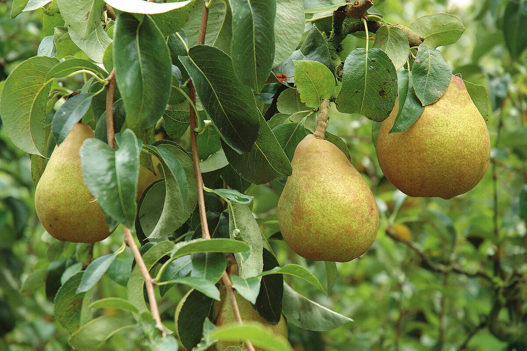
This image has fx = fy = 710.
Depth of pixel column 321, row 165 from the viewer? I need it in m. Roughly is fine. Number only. 0.57
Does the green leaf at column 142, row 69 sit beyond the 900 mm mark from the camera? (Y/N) N
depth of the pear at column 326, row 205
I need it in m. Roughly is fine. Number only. 0.54
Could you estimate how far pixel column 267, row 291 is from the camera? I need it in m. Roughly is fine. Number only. 0.60
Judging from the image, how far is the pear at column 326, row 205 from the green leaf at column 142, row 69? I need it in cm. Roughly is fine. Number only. 17
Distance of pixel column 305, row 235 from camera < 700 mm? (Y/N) Y
